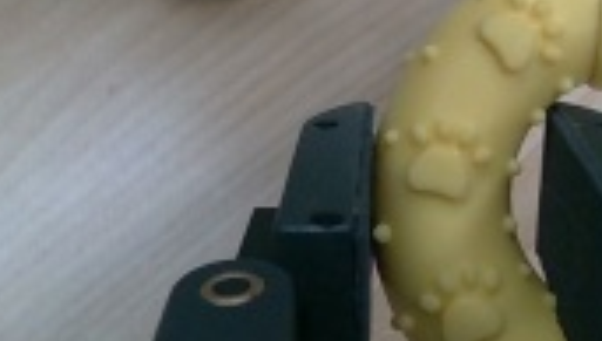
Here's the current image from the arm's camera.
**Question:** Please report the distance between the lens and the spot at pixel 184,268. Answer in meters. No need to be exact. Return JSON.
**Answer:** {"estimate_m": 0.22}

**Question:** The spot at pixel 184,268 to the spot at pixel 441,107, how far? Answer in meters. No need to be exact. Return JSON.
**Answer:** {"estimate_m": 0.15}

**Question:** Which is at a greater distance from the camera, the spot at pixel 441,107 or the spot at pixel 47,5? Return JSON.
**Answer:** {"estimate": "spot at pixel 47,5"}

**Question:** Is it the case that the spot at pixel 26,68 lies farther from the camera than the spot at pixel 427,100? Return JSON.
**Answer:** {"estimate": true}

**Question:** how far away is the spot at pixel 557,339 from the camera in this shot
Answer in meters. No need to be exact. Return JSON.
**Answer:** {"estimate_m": 0.09}

